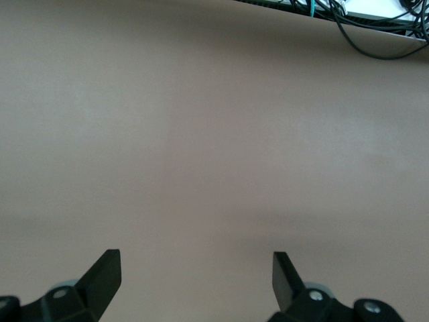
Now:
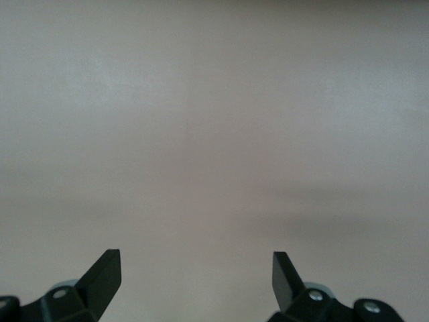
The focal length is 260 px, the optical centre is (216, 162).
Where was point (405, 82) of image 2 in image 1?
[365, 129]
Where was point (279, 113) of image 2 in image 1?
[255, 152]
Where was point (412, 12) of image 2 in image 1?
[368, 71]
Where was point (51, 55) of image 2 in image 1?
[29, 84]
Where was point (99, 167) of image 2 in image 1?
[71, 200]
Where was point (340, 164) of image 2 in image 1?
[310, 202]
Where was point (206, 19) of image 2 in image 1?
[189, 62]
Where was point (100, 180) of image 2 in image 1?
[71, 214]
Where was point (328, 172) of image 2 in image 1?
[299, 209]
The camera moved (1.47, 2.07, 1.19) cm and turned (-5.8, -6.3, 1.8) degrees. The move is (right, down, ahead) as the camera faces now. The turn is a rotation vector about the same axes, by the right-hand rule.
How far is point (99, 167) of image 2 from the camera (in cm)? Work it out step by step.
Same point in image 1: (71, 200)
Lens distortion: small
Without the rotation = (71, 200) rotated by (5.8, 6.3, -1.8) degrees = (108, 176)
Parallax in x = 108 - 99 = 9 px, too small to triangulate
Estimated depth ≈ 57.7 cm
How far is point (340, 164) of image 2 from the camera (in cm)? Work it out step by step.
Same point in image 1: (310, 202)
Lens distortion: small
Without the rotation = (310, 202) rotated by (5.8, 6.3, -1.8) degrees = (344, 173)
Parallax in y = 173 - 164 = 9 px, too small to triangulate
Estimated depth ≈ 57.4 cm
